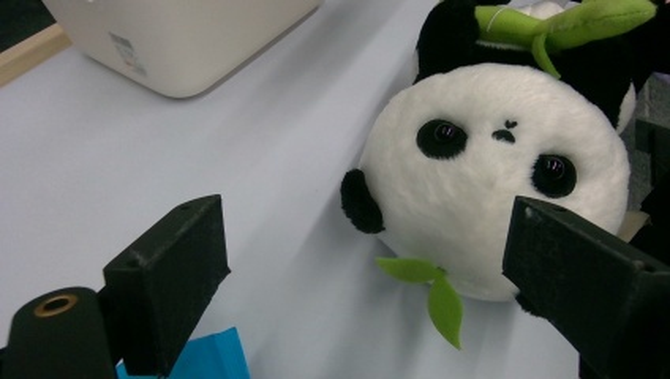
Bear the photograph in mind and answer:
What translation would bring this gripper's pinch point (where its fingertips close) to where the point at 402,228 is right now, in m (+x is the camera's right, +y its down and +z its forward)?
(0.024, 0.012, 0.060)

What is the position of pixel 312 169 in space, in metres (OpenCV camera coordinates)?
(-0.018, -0.016, 0.275)

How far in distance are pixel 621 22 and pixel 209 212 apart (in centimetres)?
18.0

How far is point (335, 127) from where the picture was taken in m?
0.302

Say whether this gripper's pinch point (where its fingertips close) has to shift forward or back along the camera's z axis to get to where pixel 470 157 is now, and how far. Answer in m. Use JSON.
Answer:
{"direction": "forward", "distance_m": 0.040}

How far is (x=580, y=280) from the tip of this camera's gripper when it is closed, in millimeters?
60

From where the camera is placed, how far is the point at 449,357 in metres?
0.199

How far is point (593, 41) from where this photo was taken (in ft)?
0.575

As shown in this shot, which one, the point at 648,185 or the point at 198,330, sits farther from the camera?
the point at 648,185

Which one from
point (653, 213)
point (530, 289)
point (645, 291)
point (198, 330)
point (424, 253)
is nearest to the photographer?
point (645, 291)

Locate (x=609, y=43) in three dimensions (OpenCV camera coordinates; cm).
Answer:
(14.2, -7.6, 17.7)

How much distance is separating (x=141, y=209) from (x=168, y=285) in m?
0.210

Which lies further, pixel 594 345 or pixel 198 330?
pixel 198 330

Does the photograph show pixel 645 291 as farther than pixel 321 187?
No

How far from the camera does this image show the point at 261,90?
326 millimetres

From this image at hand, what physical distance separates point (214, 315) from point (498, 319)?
0.576 feet

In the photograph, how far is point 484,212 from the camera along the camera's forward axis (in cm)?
14.9

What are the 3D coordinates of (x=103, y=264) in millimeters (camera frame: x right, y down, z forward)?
(-153, 50, 225)

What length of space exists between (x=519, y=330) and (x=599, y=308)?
16.3 centimetres

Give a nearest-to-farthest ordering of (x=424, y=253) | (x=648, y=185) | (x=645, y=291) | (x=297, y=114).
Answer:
(x=645, y=291)
(x=424, y=253)
(x=297, y=114)
(x=648, y=185)

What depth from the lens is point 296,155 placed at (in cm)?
28.3

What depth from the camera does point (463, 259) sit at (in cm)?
15.9

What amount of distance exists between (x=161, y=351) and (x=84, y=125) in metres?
0.305

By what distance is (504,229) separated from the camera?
0.484ft

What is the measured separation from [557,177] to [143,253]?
0.162 metres

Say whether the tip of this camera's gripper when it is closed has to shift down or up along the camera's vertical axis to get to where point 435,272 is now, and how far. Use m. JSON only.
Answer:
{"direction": "down", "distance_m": 0.035}

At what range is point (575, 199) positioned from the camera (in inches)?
6.03
